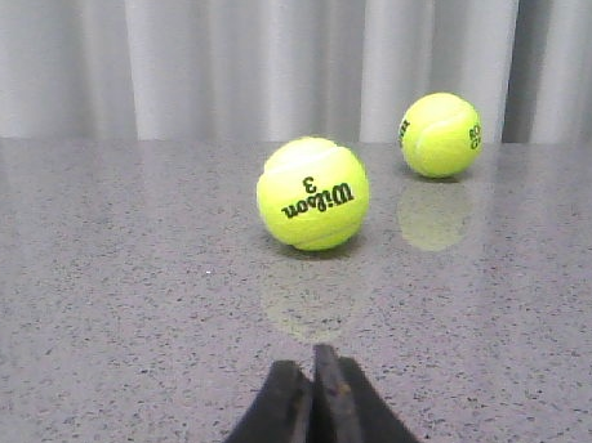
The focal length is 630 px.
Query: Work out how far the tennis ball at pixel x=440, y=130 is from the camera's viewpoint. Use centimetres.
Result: 46.6 cm
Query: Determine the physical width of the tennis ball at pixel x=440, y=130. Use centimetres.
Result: 6.0 cm
